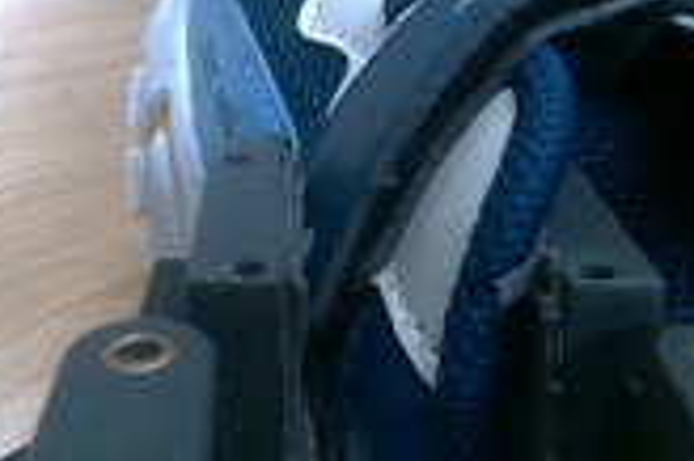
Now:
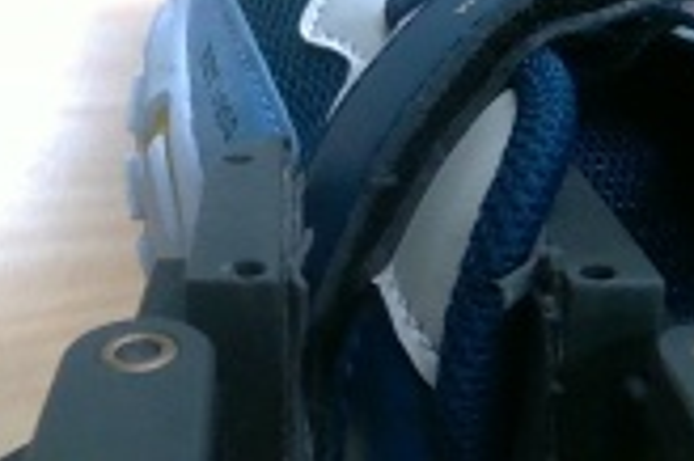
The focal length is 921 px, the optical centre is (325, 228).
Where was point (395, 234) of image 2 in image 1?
moved
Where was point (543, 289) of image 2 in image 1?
on the gripper
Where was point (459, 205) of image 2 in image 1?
moved
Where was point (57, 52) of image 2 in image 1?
out of view
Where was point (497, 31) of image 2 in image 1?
on the gripper
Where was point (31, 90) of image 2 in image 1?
out of view
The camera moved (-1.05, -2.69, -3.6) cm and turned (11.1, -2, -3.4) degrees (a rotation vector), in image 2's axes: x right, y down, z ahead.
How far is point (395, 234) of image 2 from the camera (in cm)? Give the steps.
Same point in image 1: it moved, so can't triangulate
Depth ≈ 9.3 cm
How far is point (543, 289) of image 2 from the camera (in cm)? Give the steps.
Same point in image 1: it moves with the camera, so can't triangulate
Depth ≈ 8.5 cm
